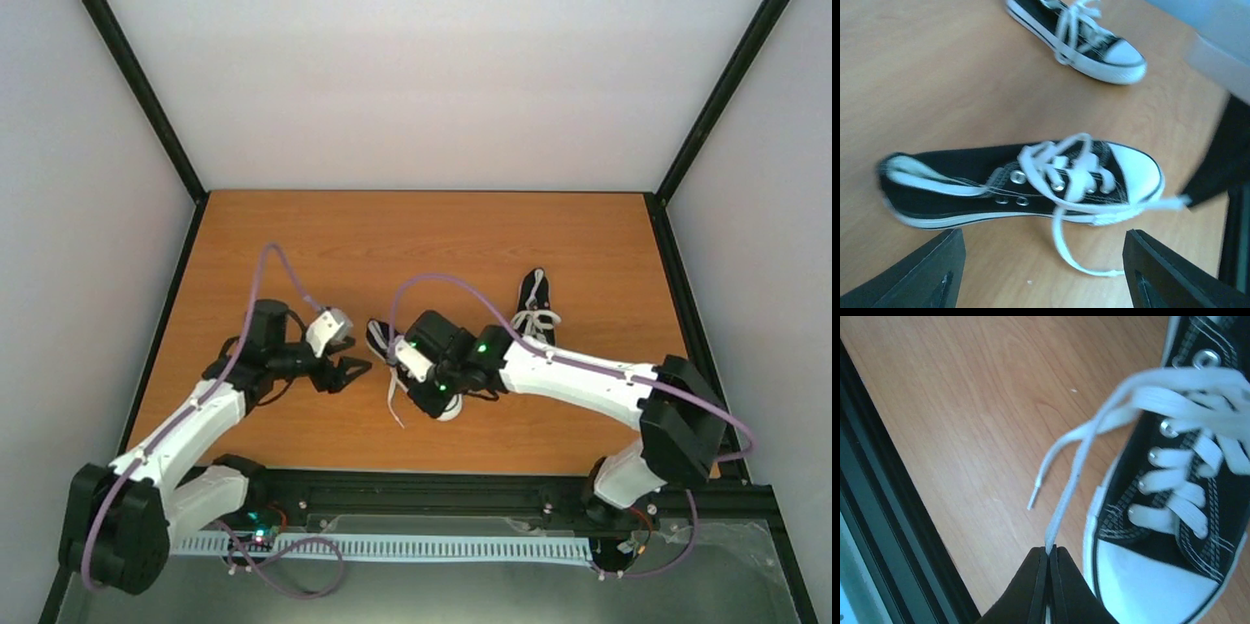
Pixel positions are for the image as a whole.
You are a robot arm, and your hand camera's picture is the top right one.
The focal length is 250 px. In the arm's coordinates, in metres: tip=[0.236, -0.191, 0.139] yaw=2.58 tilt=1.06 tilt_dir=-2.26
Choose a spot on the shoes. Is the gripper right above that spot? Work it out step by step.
Shoes: pixel (967, 186)
Where the gripper would land: (1007, 288)
Error right in the image ~ -0.040 m
Error up in the image ~ 0.062 m
Image right, in the arm's axes = (cos(yaw), sin(yaw)) = (cos(2.58), sin(2.58)) = (-0.846, 0.533)
Image up, in the arm's axes = (-sin(yaw), cos(yaw)) = (-0.533, -0.846)
Move = error right * image right + error up * image up = -0.040 * (-0.846, 0.533) + 0.062 * (-0.533, -0.846) = (0.001, -0.074) m
Target = tip + move = (0.236, -0.191) + (0.001, -0.074) = (0.237, -0.265) m
Distance to move = sqrt(0.001**2 + (-0.074)**2) = 0.074 m
Lined up (within 0.02 m)? 0.074 >= 0.02, so no
